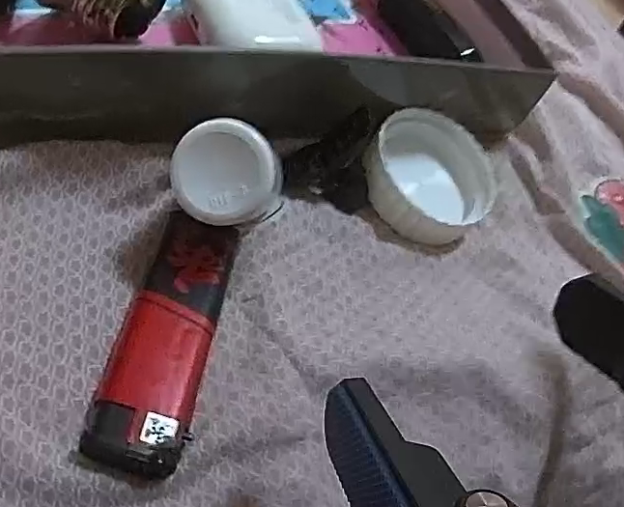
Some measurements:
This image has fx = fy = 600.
Prompt: Is the gap between the camera and the white earbud case @ (249, 8) smaller than 500 mm? (yes/no)
Response: yes

Prompt: How long would a straight line from the red lighter @ (172, 341) to the shallow grey box @ (148, 95) be?
Response: 74 mm

Prompt: Which is more close to camera, point (394, 261) or the red lighter @ (172, 341)?
Response: the red lighter @ (172, 341)

Prompt: Distance from camera to point (547, 179): does it exceed 100 mm? (yes/no)
Response: yes

Prompt: What's the distance to the shallow grey box @ (148, 95) from the camera position?
Response: 167 mm

Prompt: distance from camera to point (483, 322)?
Response: 200 mm

